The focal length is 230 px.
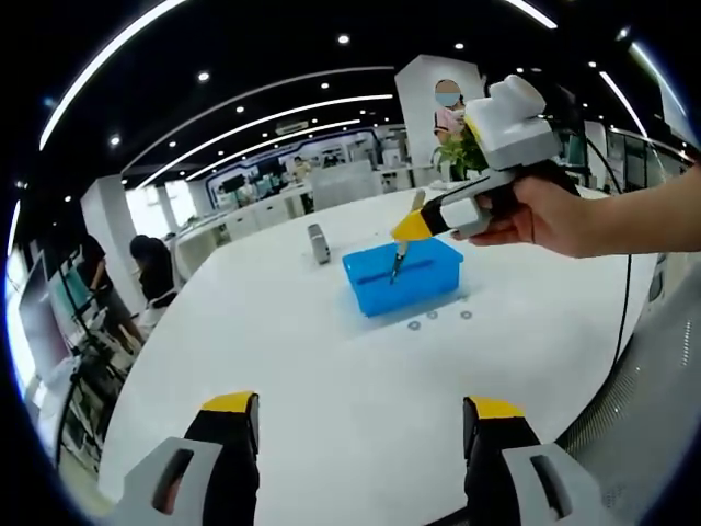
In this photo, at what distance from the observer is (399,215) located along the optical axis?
0.751 m

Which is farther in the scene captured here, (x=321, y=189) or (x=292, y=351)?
(x=321, y=189)

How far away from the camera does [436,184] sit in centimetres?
105.4

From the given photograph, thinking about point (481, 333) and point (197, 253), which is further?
point (197, 253)

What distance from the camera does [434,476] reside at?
13.5 cm

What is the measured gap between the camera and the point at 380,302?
0.324 metres

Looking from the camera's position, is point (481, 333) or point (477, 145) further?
point (477, 145)

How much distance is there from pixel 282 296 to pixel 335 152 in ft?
17.602

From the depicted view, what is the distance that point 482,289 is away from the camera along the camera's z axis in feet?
1.079

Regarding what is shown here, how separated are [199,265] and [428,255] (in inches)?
131.31

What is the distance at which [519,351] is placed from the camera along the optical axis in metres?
0.217

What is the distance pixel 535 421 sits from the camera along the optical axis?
142 millimetres

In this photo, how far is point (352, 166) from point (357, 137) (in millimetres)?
4078

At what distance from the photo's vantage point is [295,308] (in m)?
0.394

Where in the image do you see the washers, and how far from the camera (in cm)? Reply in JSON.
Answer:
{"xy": [433, 316], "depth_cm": 30.7}

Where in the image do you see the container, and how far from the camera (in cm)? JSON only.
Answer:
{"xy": [422, 283], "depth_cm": 32.7}

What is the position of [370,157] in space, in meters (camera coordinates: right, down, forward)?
(0.115, -1.978, 3.226)

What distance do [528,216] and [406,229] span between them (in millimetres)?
122

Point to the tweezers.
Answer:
(399, 260)

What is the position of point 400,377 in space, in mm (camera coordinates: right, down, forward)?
(40, 101, 234)
